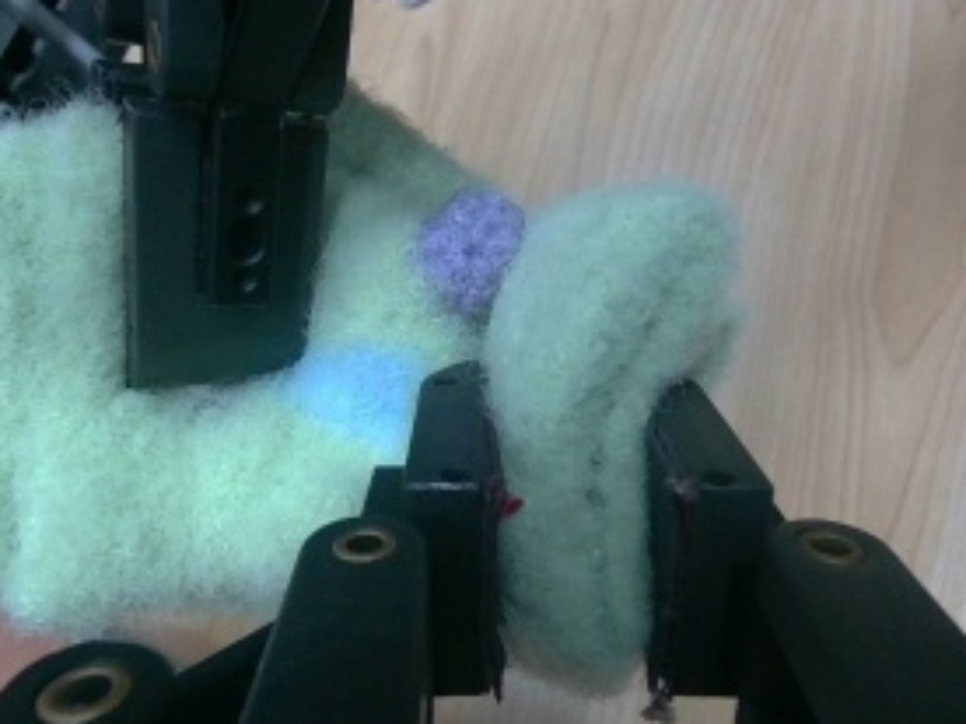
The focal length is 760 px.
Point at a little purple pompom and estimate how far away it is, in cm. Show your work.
Pixel: (470, 243)
Edges: (423, 225), (504, 266)
Size in pixels = √((504 - 423)² + (266 - 225)²) = 91 px
True size ≈ 1.1 cm
Depth = focal length × true size / size in pixels = 760 × 1.1 / 91 = 9.2 cm
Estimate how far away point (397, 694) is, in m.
0.052
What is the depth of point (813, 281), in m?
0.239
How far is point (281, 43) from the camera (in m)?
0.079
